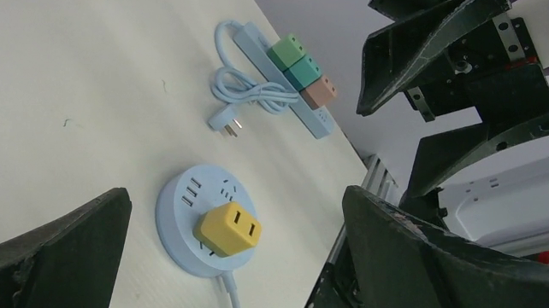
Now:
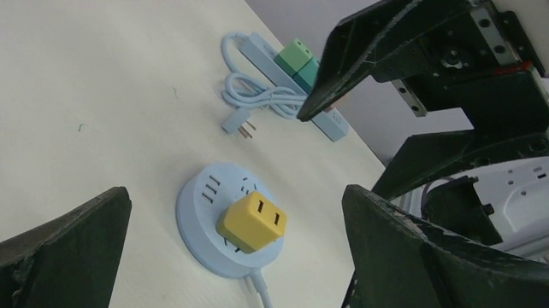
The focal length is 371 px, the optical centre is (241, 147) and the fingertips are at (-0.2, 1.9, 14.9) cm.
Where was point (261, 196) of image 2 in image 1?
[239, 205]
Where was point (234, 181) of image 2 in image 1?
[215, 183]
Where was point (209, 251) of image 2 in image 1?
[185, 253]
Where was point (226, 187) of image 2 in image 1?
[206, 189]
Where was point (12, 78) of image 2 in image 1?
out of view
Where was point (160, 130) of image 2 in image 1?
[146, 127]
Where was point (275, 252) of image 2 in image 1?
[248, 256]
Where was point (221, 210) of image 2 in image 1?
[199, 214]
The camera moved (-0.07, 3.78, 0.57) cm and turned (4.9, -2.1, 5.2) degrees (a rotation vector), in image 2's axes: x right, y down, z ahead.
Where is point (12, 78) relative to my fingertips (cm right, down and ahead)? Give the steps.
In image 1: out of view, so can't triangulate
Depth ≈ 30.5 cm
Right of the camera ≈ -19.0 cm
Down from the camera ≈ -5.8 cm
From the fingertips = (right, down, depth) − fingertips = (-19.0, -5.8, 30.5) − (-0.2, 1.9, 14.9) = (-18.8, -7.7, 15.6) cm
Is that point where the fingertips would close? no
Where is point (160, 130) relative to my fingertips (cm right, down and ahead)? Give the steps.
In image 1: (146, 127)
Lens distortion: small
Without the rotation = (146, 127) rotated by (-4.9, 2.1, -5.2) degrees = (160, 167)
Disparity in y = 167 − 130 = 37 px
Pixels from centre = 167 − 147 = 20 px
Depth = (focal length × move down − pixels from centre × move ahead) ÷ disparity = (371 × 3.78 − 20 × 0.57) ÷ 37 = (1402.38 − 11.4) ÷ 37 = 1390.98 ÷ 37 = 37.6 cm
Right of the camera = (x − centre x) × depth ÷ focal length = (160 − 241) × 37.6 ÷ 371 = -8.2 cm
Down from the camera = (y − centre y) × depth ÷ focal length = (130 − 147) × 37.6 ÷ 371 = -1.7 cm
From the fingertips = (right, down, depth) − fingertips = (-8.2, -1.7, 37.6) − (-0.2, 1.9, 14.9) = (-8.0, -3.6, 22.7) cm
Is that point where the fingertips would close? no
